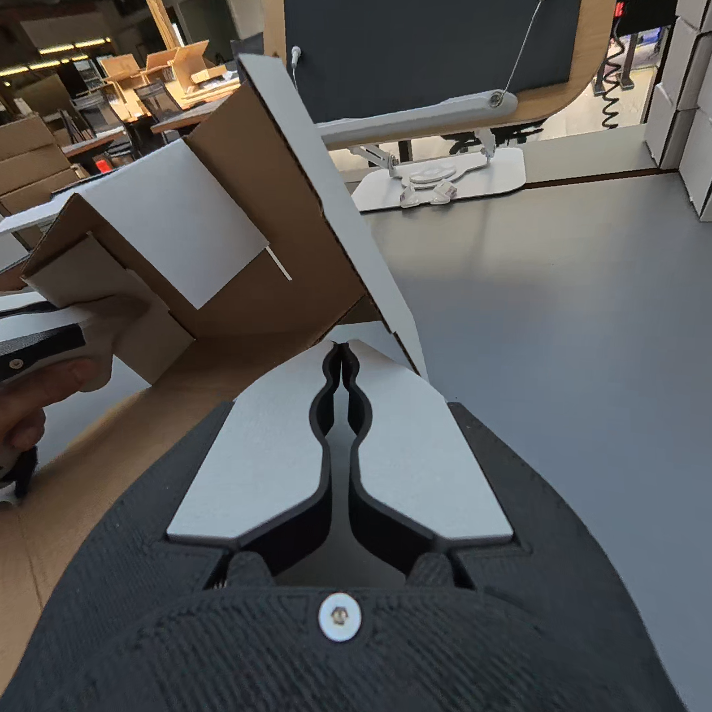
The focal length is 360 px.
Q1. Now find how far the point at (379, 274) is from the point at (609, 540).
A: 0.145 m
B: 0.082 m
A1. A

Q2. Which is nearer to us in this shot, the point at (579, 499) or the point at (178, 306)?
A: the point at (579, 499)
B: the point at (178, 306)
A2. A

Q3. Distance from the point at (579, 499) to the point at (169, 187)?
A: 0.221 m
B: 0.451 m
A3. A

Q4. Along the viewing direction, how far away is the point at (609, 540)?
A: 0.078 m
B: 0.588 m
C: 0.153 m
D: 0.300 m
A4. C

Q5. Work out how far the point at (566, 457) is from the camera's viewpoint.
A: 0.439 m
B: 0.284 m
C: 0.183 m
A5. C

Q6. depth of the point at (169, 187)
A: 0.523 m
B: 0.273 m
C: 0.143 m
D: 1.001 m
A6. C

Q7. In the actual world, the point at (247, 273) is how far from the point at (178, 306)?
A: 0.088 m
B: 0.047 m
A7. A

